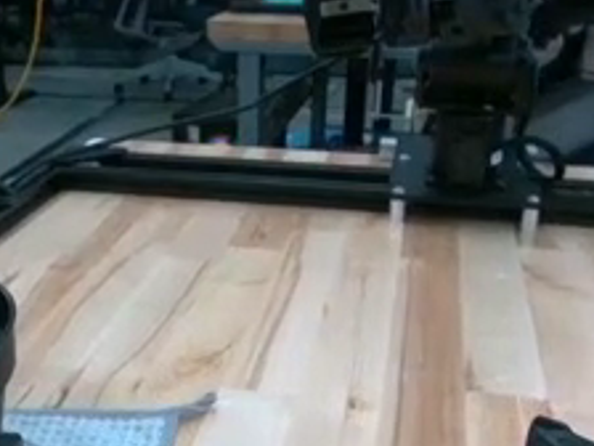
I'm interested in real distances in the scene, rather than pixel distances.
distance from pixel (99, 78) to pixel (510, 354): 180.2 inches
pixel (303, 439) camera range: 17.3 inches
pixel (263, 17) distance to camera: 83.3 inches
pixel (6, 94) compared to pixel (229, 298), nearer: pixel (229, 298)
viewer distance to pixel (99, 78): 191.0 inches
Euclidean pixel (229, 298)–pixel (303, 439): 7.0 inches
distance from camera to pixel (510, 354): 21.3 inches
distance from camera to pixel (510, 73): 28.0 inches
